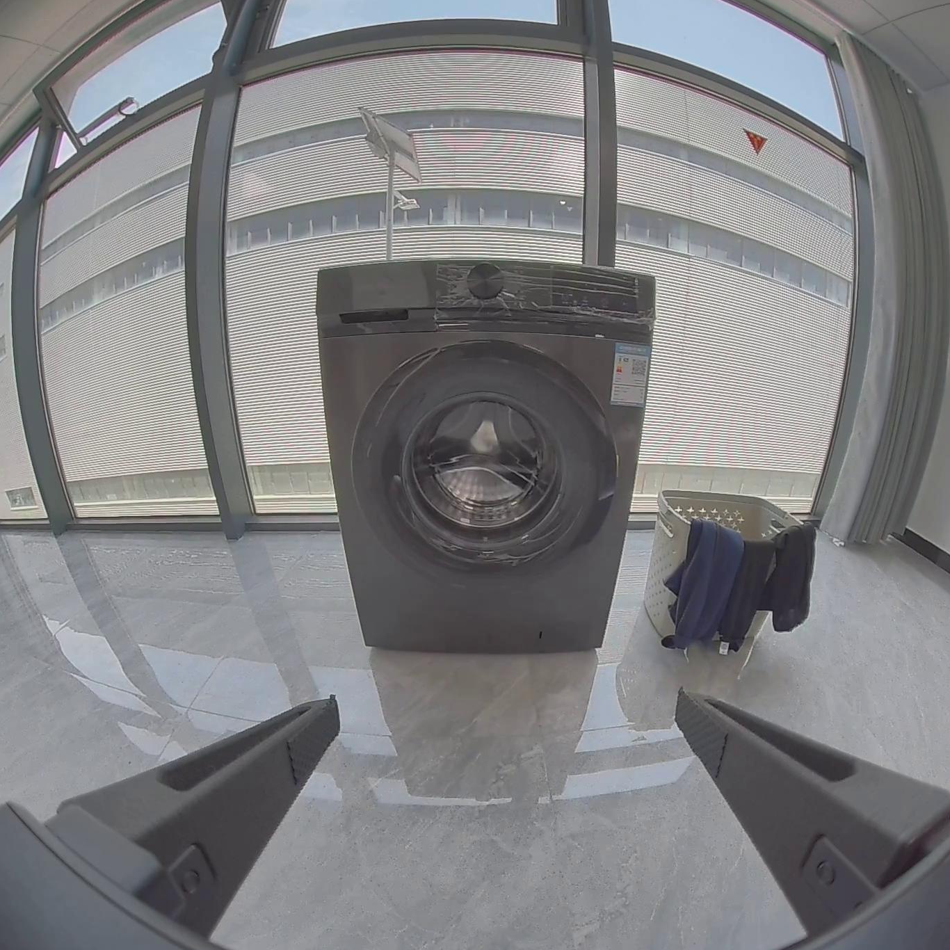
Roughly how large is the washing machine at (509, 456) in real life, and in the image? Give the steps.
Physical size ≈ 57.2 cm
Edges: (330, 454), (637, 458)
Size in pixels = sqrt((637 - 330)^2 + (458 - 454)^2) = 307 px
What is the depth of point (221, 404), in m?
1.183
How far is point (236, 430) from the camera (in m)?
1.293
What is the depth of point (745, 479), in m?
1.563
